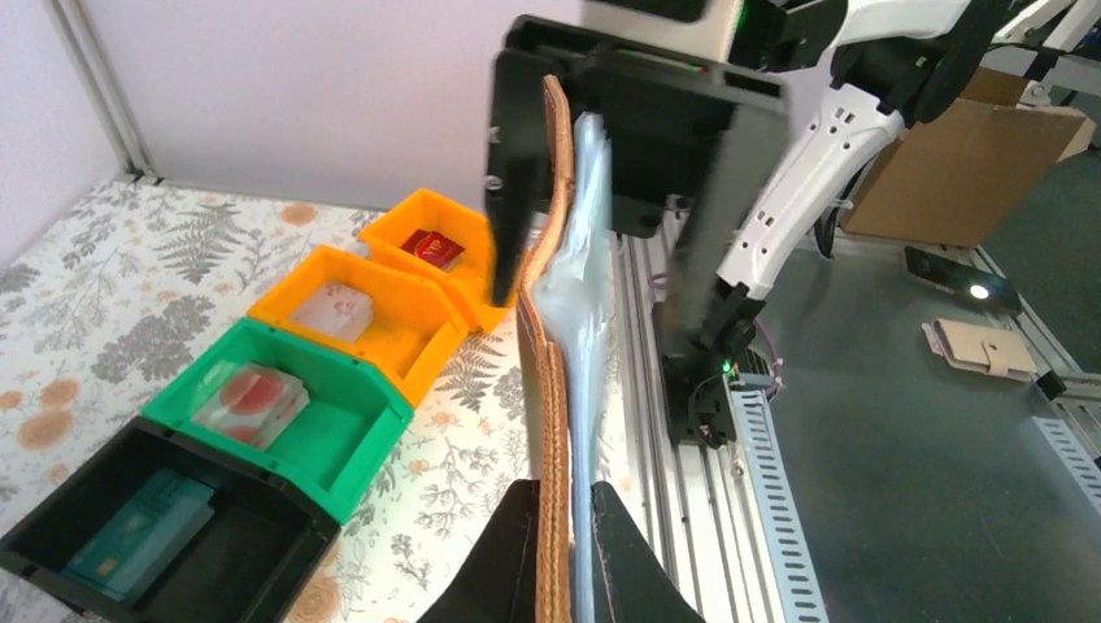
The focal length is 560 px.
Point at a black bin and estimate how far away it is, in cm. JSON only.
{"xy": [235, 578], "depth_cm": 44.3}
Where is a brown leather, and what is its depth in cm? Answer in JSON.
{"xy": [540, 353], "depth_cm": 8.5}
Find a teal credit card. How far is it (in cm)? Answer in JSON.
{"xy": [120, 561], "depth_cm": 42.3}
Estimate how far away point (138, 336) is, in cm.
58.8
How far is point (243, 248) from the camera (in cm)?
70.0
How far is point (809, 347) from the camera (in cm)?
70.5
